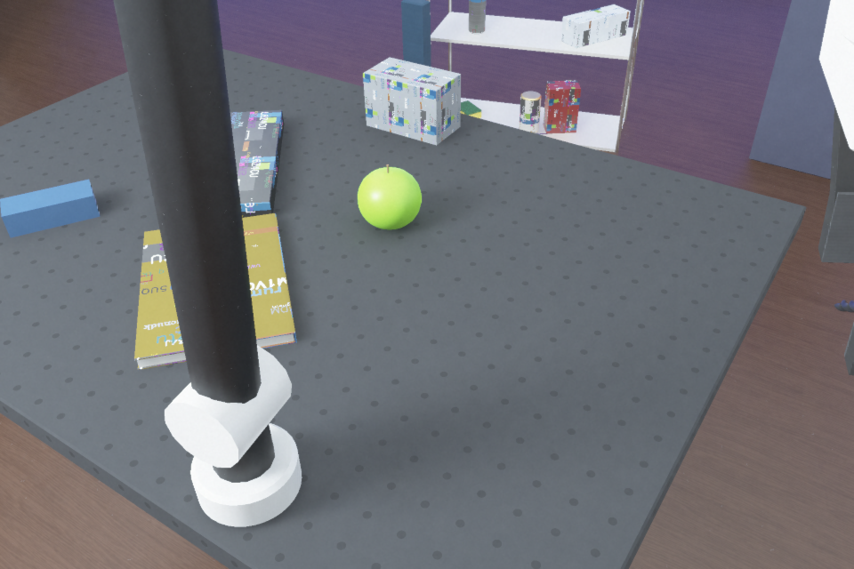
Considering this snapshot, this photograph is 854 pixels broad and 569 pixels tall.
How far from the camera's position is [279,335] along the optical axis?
751mm

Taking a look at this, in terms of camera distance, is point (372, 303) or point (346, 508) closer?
point (346, 508)

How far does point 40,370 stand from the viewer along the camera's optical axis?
73.7cm

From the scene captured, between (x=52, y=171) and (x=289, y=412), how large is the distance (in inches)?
22.86

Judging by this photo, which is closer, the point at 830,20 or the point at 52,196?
the point at 830,20

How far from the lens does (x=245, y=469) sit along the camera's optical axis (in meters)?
0.579

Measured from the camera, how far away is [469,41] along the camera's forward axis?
7.823 ft

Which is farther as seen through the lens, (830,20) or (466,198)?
(466,198)

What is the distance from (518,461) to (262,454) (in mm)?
209

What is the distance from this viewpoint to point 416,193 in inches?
34.87

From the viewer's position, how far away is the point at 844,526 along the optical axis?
1.375 metres

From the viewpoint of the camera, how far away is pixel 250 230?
0.894m

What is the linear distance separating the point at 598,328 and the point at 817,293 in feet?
4.473

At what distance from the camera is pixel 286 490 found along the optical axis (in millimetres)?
595

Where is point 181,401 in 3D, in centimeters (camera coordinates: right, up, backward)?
(-16.8, -8.0, -53.0)

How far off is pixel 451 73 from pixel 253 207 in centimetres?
34.5

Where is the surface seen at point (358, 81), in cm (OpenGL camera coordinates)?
(-25.7, 76.8, -292.6)
